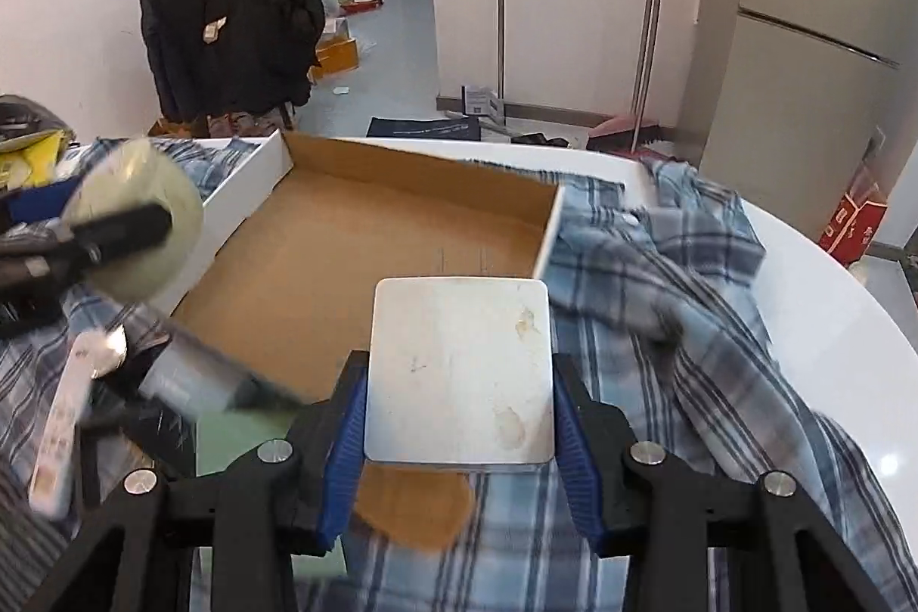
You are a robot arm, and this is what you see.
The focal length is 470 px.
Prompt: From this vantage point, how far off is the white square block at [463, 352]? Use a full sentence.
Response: The white square block at [463, 352] lies at roughly 109 mm from the camera.

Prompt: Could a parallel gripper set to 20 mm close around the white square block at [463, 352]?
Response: no

